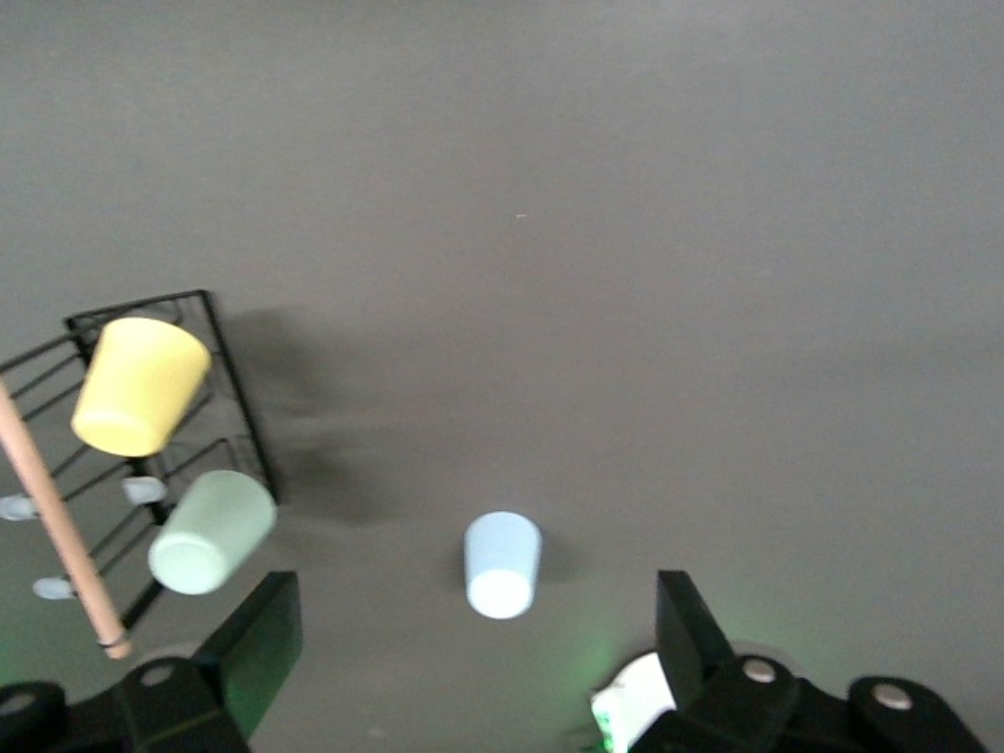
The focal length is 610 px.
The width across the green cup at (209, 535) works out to seventy-two millimetres.
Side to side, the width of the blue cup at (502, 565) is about seventy-two millimetres.
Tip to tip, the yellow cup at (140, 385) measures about one hundred two millimetres.
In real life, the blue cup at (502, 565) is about one hundred five millimetres long.
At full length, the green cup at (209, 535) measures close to one hundred eight millimetres.
